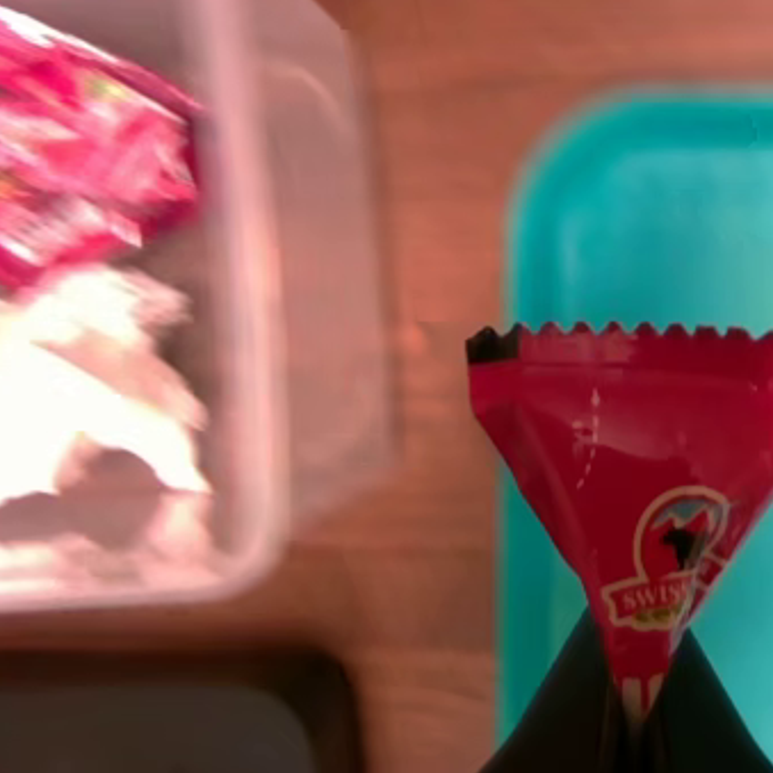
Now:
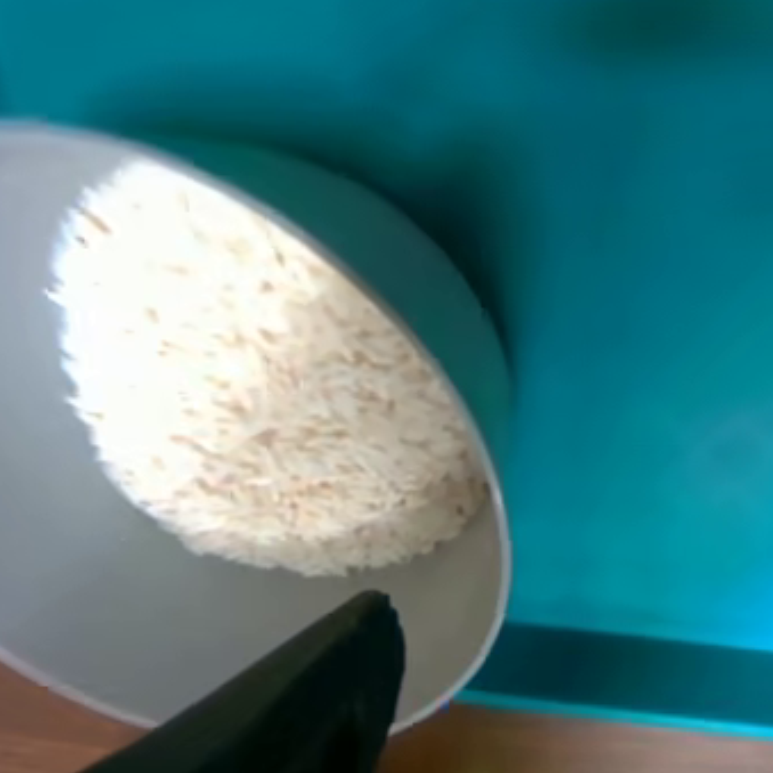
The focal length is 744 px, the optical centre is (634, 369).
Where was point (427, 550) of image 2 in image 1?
out of view
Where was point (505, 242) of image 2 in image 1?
out of view
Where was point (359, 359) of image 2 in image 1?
out of view
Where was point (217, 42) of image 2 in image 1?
out of view
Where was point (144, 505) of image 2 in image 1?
out of view
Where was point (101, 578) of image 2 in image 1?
out of view
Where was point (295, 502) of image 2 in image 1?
out of view
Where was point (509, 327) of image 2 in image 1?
out of view
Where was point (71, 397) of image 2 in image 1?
out of view
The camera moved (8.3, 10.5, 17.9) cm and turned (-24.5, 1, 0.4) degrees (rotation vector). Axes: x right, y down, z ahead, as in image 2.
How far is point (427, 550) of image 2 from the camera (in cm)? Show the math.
Match in image 1: out of view, so can't triangulate
Depth by eye ≈ 16.6 cm
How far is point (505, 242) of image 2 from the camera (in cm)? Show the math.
Match in image 1: out of view, so can't triangulate
Depth by eye ≈ 14.8 cm
